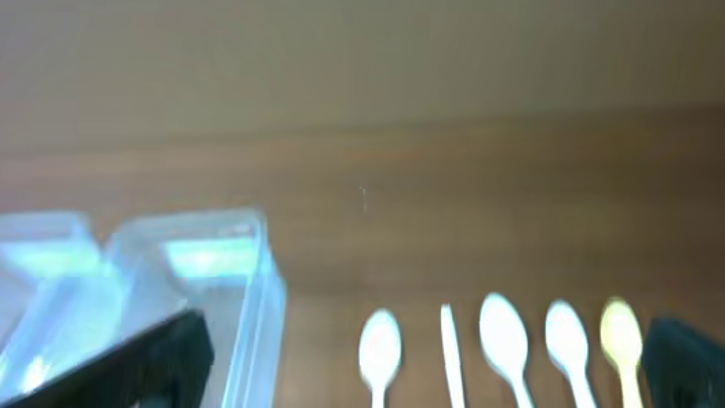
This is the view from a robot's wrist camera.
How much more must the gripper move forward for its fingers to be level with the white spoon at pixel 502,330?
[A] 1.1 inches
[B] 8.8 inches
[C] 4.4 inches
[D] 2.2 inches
B
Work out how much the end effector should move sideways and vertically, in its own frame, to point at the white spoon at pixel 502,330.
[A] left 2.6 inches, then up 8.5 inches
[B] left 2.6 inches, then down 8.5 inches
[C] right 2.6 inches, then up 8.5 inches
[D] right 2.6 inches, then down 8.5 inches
D
